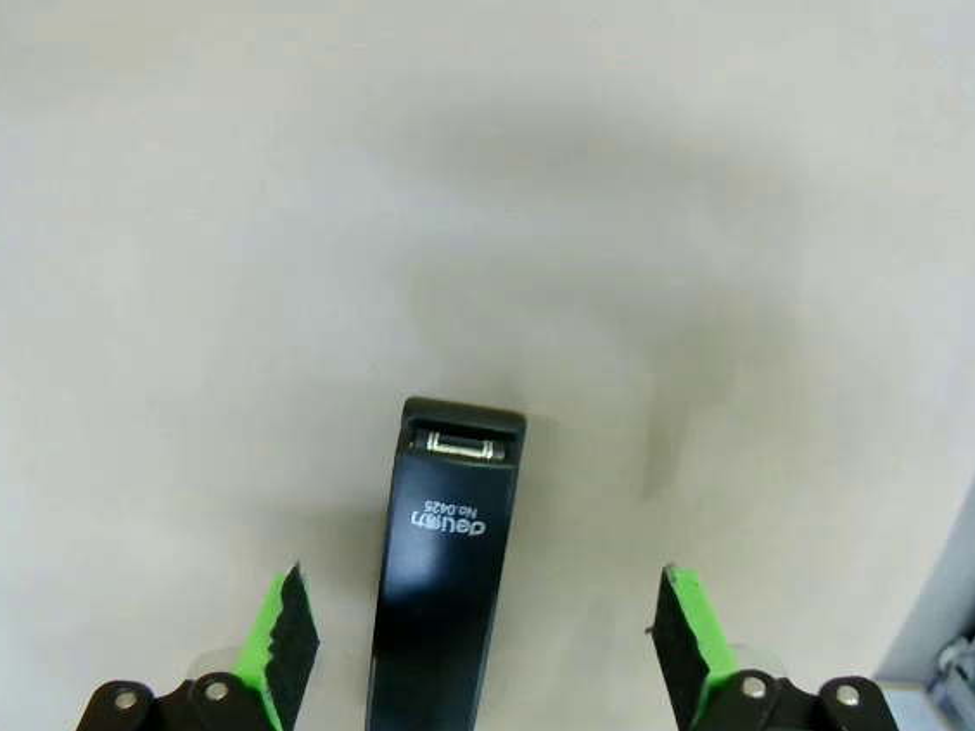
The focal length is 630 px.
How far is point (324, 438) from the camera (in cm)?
17.2
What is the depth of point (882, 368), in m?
0.16
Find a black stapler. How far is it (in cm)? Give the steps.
Location: (439, 600)
Edges: (379, 590), (495, 607)
Size in the image = √((495 - 379)² + (607 - 590)²) = 117 px
Actual size ≈ 2.7 cm
Depth = focal length × actual size / size in the image = 630 × 2.7 / 117 = 14.5 cm
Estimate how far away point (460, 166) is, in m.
0.15
